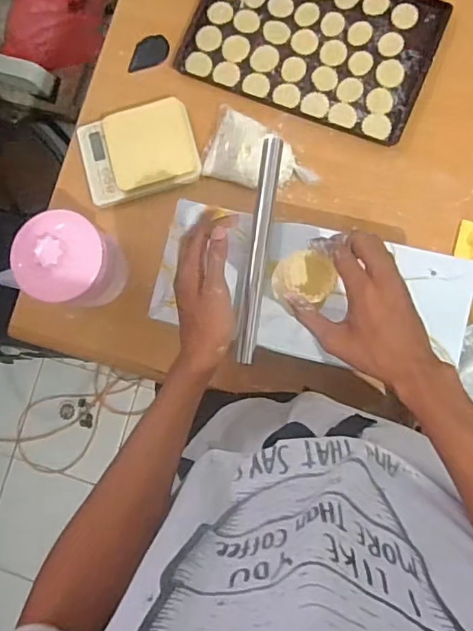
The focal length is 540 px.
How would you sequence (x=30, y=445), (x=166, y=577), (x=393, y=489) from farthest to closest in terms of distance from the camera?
(x=30, y=445) > (x=393, y=489) > (x=166, y=577)

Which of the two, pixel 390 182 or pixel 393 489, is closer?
pixel 393 489

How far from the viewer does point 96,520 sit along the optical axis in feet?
1.48

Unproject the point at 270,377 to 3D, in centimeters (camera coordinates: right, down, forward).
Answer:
(5.3, 9.4, 82.5)

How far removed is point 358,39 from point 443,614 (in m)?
0.77

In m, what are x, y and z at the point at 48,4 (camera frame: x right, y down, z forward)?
(-0.557, -0.923, 1.556)

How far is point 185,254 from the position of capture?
0.55 meters

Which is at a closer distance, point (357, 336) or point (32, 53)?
point (357, 336)

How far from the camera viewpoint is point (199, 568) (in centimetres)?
33.7

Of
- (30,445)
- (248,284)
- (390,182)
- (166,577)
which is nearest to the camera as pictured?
(166,577)

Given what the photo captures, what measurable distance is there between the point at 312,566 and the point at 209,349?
0.777 feet

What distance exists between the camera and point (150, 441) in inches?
19.23

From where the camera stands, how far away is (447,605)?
33.3 centimetres

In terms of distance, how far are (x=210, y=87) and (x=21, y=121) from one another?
0.96m

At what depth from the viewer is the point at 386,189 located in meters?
0.80

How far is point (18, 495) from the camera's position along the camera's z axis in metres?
1.55

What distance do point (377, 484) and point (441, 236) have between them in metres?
0.47

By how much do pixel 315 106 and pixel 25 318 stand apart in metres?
0.55

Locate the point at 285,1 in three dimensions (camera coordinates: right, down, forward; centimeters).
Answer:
(7.7, -49.6, 82.4)

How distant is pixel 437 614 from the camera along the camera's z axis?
0.32 metres

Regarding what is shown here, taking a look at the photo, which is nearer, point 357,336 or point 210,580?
point 210,580

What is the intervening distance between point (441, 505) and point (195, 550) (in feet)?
0.74

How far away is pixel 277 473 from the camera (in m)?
0.46
